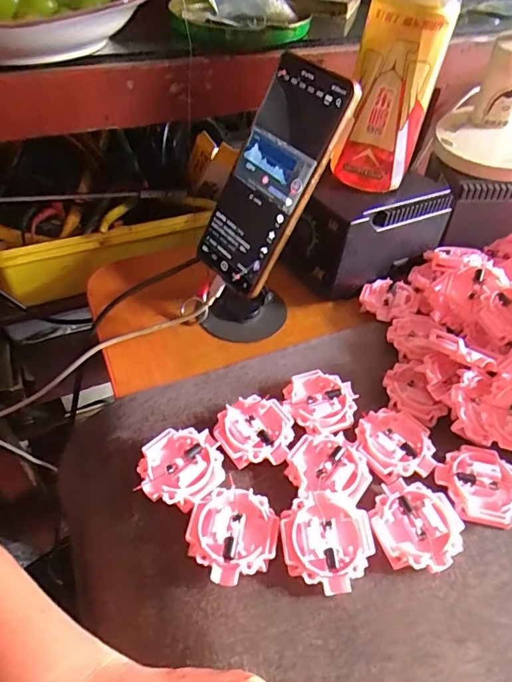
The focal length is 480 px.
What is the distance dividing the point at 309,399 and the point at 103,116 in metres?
0.29

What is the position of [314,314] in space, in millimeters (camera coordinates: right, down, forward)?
(55, -25, 448)

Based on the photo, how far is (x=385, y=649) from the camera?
258 millimetres

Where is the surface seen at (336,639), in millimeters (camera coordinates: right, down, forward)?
(44, 162, 260)

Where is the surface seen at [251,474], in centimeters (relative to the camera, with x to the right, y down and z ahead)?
(-0.3, 9.0, 32.2)

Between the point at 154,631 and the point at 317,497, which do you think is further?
the point at 317,497

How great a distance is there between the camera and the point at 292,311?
0.45 m

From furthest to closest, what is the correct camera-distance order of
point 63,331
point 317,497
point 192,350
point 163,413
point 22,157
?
point 63,331 > point 22,157 > point 192,350 > point 163,413 > point 317,497

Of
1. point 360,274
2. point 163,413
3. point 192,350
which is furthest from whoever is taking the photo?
point 360,274

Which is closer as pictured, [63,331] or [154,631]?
[154,631]

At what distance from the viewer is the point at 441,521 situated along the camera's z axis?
0.29m

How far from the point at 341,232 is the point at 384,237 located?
0.166 ft

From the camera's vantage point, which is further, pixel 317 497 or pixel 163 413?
pixel 163 413

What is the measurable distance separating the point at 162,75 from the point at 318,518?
370 mm

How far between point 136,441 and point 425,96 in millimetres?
356

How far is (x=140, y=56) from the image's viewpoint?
392mm

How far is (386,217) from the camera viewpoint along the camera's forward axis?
420 mm

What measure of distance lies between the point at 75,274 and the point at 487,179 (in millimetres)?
437

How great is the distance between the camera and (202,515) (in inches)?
11.34

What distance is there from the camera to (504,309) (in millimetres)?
384

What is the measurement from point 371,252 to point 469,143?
0.614 ft

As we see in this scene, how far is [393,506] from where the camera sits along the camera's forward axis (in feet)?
0.99

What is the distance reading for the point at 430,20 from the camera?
35.0 cm
